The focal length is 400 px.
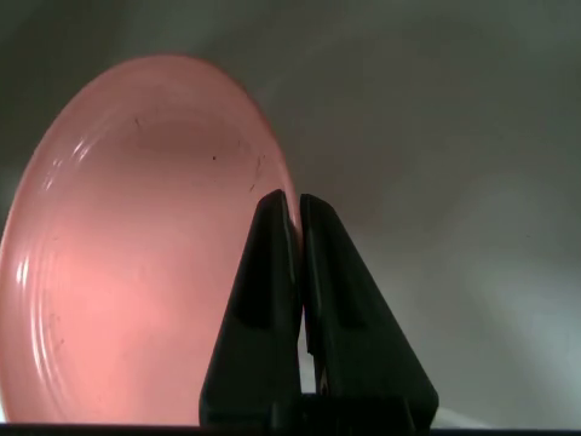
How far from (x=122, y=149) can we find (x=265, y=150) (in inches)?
2.93

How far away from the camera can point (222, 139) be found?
148 millimetres

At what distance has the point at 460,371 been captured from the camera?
0.635 feet

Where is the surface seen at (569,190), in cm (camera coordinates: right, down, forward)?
(15.5, -1.5, 23.0)

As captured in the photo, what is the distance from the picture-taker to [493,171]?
24.0 centimetres

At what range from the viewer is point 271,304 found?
0.287ft

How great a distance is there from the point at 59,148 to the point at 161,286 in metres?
0.084

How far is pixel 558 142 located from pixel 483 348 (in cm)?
13.4

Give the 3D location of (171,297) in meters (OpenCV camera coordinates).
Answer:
(-0.050, 0.033, 0.162)

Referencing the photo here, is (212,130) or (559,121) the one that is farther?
(559,121)

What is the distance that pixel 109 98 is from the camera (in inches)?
6.51

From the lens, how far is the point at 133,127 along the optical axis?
165 mm

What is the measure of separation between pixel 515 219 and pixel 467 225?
0.081 feet

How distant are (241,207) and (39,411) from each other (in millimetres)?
130

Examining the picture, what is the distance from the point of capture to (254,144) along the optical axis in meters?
0.140

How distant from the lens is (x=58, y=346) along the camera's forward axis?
0.581ft

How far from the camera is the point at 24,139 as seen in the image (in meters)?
0.280

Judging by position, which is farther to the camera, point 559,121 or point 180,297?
point 559,121

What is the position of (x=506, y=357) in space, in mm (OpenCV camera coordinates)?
(101, 66, 192)

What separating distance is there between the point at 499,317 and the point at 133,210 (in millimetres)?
183

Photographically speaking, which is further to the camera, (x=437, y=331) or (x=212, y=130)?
(x=437, y=331)
